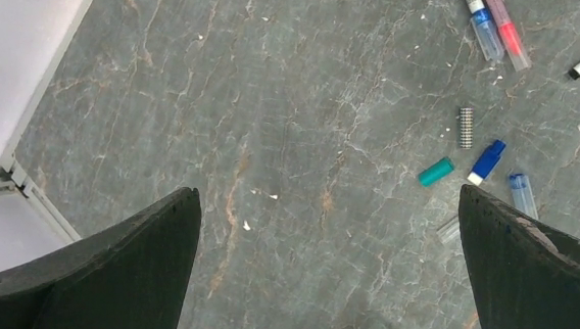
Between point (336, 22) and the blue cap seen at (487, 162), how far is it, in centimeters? It's about 19 cm.
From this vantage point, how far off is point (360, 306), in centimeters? That's 43 cm.
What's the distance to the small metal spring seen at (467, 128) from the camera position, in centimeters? Depth: 36 cm.
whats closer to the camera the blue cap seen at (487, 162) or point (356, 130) The blue cap seen at (487, 162) sits closer.
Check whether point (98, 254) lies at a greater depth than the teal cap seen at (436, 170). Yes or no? no
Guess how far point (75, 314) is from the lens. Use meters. I'd say 0.08 m.
